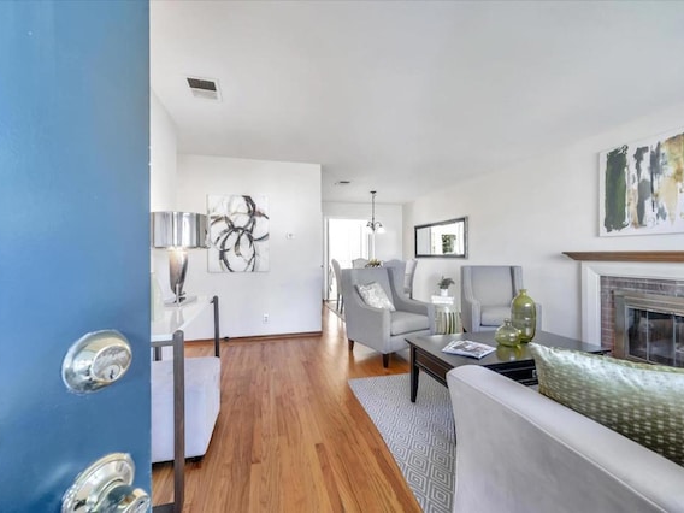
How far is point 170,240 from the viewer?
6.50ft

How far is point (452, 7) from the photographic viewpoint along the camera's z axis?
1554mm

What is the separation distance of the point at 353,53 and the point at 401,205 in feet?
19.3

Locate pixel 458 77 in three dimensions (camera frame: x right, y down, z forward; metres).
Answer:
(0.80, -1.23, 2.16)

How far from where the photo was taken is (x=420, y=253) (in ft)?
22.7

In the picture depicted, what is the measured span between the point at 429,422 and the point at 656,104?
3119 millimetres

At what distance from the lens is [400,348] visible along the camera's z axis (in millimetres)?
2976

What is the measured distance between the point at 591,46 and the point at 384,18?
4.12 feet

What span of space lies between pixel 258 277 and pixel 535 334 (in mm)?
3102

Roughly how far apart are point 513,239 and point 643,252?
165 cm

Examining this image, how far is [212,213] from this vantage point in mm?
3929

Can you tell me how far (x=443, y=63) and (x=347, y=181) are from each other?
3249 mm

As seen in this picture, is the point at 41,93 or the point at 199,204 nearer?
the point at 41,93

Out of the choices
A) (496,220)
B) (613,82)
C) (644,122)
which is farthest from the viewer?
(496,220)

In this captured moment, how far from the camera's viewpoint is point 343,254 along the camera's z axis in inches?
305

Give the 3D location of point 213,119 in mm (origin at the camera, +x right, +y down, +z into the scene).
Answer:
(-1135, -1213, 2840)

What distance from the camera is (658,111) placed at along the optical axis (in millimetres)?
2686

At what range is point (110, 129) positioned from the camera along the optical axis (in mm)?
399

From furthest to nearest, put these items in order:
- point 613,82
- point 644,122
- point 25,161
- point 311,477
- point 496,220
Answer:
point 496,220 > point 644,122 > point 613,82 > point 311,477 > point 25,161

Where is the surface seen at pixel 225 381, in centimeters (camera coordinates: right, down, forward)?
(-99, 107, 274)

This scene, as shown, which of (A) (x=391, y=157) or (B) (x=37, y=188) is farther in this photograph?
(A) (x=391, y=157)

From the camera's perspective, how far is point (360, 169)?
14.8ft

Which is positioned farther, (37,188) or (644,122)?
(644,122)
